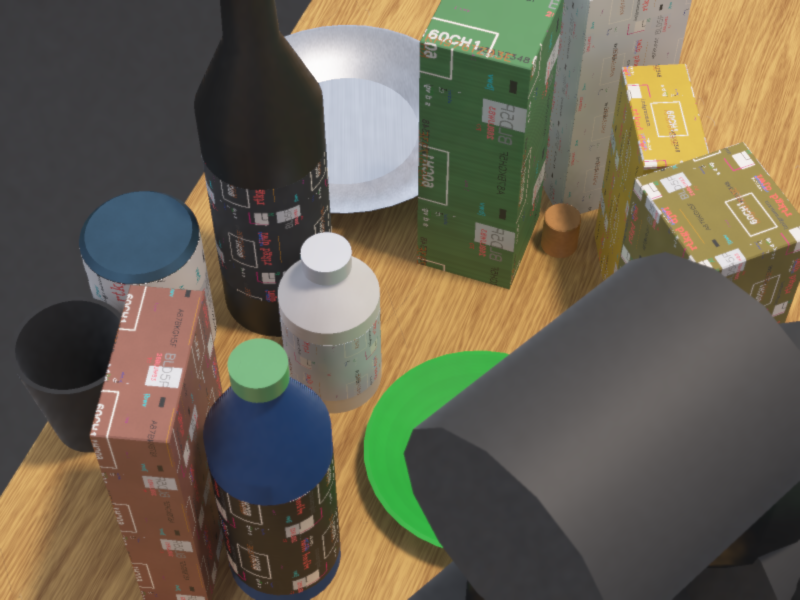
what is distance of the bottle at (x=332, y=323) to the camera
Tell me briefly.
Looks like 876 millimetres.
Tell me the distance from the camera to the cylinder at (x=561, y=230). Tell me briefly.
Depth: 1002 millimetres.
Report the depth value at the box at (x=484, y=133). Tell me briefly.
Looks like 896 millimetres.
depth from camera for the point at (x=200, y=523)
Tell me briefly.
It's roughly 815 millimetres from the lens.
